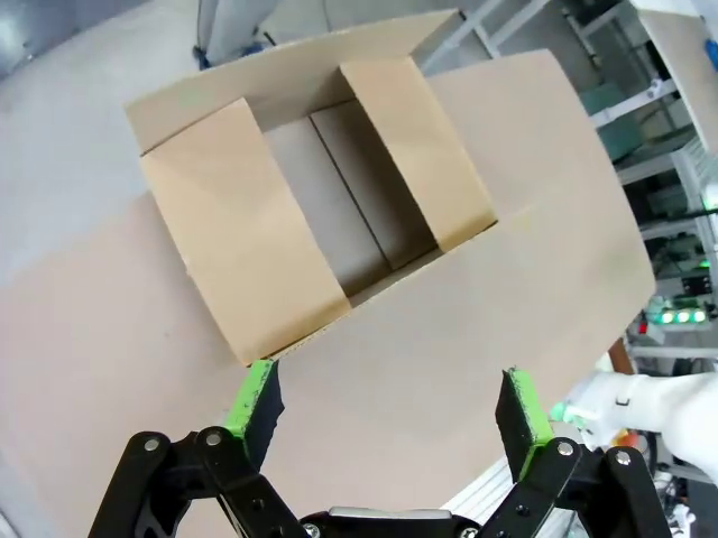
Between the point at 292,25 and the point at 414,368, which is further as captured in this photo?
the point at 292,25

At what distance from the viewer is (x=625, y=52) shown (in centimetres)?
210.2

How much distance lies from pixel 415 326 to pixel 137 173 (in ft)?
3.67

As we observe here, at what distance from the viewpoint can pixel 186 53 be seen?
127.6cm

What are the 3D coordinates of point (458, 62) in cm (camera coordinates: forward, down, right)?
(173.8, -102.3, 47.2)

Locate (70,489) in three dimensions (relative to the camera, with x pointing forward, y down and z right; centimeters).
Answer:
(38.9, 28.5, -38.6)

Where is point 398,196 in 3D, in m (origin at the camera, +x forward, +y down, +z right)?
(0.564, -0.110, 0.055)

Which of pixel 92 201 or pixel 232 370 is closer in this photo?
pixel 232 370

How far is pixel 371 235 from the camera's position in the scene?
54.9 centimetres

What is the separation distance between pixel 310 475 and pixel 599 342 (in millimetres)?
565

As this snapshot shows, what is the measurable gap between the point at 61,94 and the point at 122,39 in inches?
12.57

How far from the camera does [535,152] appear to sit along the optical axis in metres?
0.66

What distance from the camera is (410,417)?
54.6 centimetres

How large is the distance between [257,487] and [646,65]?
3.14 metres

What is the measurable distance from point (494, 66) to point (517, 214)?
0.935 ft

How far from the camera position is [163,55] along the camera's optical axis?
1.25 meters

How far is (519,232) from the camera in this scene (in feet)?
2.07

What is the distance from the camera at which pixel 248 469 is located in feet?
0.27

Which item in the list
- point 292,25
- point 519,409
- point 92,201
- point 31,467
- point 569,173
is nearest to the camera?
point 519,409

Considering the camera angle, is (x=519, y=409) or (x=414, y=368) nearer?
(x=519, y=409)

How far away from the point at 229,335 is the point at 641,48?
3.05 meters

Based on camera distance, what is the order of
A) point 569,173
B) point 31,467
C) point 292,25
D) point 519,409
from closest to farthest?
point 519,409
point 31,467
point 569,173
point 292,25

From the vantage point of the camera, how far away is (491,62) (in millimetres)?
655
